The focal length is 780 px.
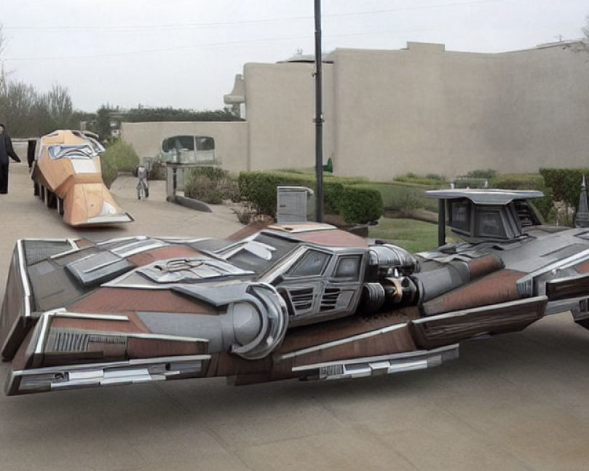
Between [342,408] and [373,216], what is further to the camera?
[373,216]

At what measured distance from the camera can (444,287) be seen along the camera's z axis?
28.3 feet

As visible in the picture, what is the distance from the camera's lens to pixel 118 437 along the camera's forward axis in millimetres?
7093

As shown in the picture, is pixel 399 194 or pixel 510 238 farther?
pixel 399 194

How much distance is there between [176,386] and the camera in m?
8.44

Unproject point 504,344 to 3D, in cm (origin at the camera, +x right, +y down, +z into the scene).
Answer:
(280, 145, 1039)

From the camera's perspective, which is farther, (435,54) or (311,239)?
(435,54)

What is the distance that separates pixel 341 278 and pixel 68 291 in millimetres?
2774

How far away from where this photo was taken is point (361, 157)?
35.2m

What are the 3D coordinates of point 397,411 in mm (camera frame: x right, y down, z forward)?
(1051, 1791, 7922)

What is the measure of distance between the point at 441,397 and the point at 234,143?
2762cm

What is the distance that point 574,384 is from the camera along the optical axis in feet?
29.2

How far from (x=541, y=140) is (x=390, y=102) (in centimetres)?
775

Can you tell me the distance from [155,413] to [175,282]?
4.34 ft

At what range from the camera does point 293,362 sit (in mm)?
7665

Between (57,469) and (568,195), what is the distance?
47.3 feet

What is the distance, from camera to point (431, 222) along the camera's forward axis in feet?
69.2

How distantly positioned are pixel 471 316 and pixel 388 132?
2798cm

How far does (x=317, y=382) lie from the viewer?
28.4ft

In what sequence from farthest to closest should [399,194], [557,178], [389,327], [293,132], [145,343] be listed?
[293,132] > [399,194] > [557,178] > [389,327] > [145,343]

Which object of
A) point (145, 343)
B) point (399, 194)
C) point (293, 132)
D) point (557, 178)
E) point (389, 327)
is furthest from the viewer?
point (293, 132)

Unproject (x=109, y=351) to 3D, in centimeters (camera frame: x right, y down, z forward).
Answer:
(-156, 98, 660)

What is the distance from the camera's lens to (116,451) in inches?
268
